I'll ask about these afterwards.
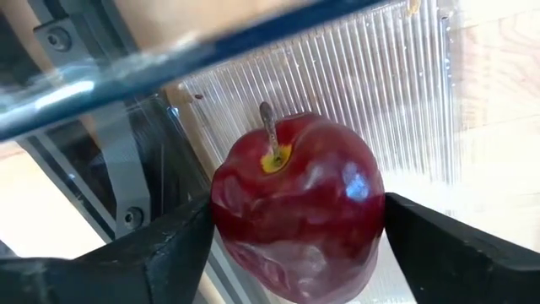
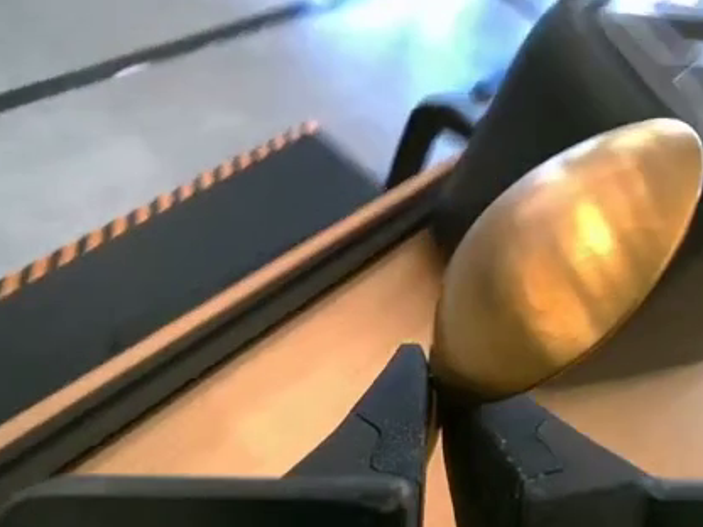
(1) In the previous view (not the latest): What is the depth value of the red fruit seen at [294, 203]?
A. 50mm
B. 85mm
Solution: B.
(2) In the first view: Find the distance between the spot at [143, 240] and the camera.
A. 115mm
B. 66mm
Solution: B.
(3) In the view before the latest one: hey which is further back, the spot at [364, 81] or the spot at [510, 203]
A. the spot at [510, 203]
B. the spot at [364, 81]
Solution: A.
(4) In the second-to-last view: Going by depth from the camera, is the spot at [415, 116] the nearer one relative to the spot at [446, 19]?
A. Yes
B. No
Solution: B.
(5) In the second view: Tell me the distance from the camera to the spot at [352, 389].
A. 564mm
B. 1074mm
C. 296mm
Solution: C.
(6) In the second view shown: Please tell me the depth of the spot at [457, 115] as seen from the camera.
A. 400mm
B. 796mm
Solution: A.
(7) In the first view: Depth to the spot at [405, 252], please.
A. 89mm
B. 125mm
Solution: A.
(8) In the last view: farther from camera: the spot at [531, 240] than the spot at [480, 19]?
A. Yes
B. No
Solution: B.
